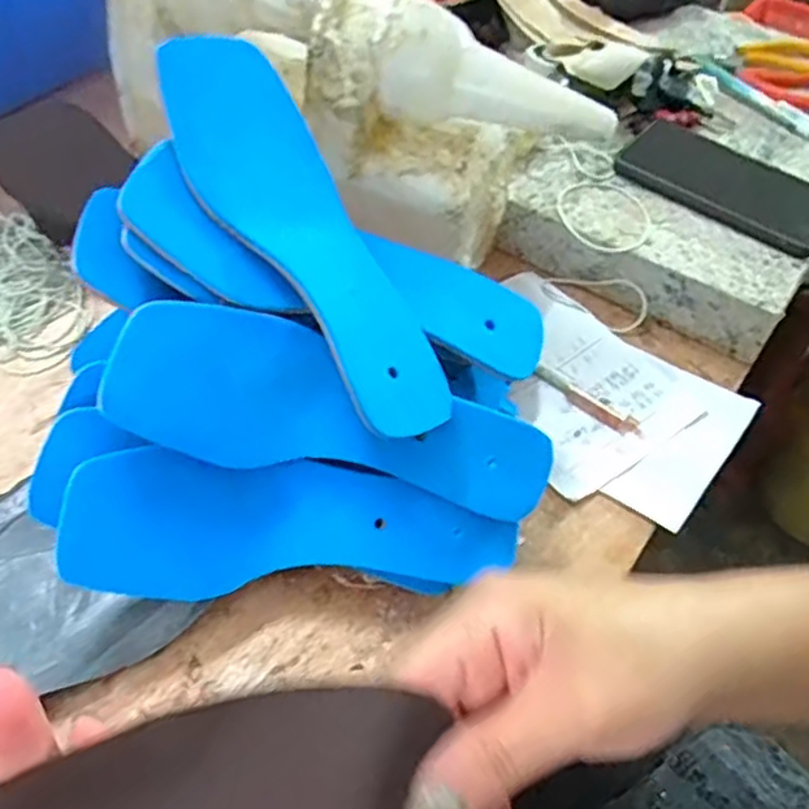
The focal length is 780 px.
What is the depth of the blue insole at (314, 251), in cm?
41.6
